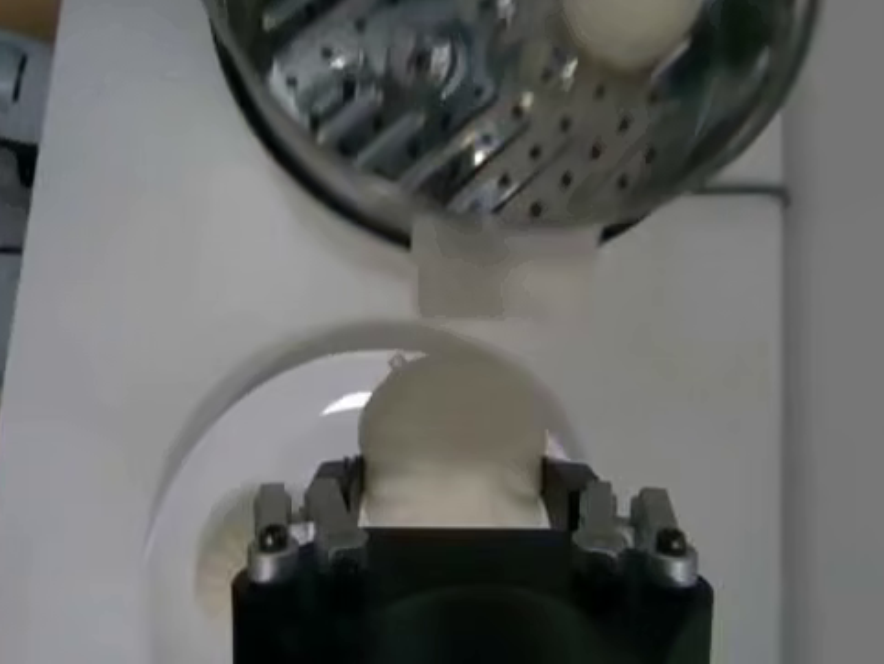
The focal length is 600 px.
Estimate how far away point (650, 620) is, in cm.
13.3
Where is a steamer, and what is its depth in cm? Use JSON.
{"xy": [453, 116], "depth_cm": 32.6}
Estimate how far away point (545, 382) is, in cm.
47.1
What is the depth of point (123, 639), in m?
0.41
